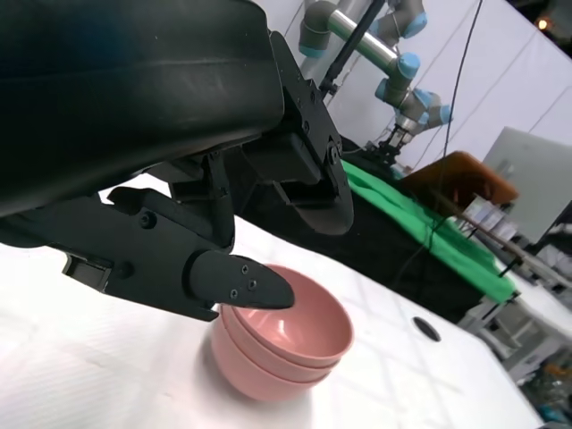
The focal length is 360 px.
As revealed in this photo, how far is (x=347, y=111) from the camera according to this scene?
2024 mm

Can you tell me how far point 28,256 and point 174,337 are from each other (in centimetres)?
14.4

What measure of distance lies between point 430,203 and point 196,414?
41.99 inches

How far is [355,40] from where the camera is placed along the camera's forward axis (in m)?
0.820

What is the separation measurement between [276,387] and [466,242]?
3.183 feet

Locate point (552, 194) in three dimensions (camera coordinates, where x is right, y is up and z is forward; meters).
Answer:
(0.950, 0.073, 1.272)

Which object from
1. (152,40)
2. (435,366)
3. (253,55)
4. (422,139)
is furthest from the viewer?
(422,139)

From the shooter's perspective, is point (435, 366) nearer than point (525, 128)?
Yes

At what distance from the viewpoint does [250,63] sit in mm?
82

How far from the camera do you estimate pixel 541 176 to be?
1.336 m

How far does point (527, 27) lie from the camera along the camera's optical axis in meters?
1.856

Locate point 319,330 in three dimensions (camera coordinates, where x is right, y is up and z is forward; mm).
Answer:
(28, -115, 351)

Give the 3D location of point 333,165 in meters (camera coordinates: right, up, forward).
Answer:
(0.017, 0.019, 0.141)

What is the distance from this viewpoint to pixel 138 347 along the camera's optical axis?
0.289 meters

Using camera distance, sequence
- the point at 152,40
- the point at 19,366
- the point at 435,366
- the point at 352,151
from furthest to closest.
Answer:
the point at 352,151 → the point at 435,366 → the point at 19,366 → the point at 152,40

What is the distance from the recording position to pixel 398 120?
1279 mm

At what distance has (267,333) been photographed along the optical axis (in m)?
0.347

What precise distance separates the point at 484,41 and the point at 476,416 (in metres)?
2.008

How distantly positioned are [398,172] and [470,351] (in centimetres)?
90.0

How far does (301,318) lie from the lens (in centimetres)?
36.4

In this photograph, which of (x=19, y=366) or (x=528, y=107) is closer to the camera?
(x=19, y=366)

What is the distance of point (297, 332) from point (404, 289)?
71.3cm

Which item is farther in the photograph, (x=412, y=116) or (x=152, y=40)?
(x=412, y=116)
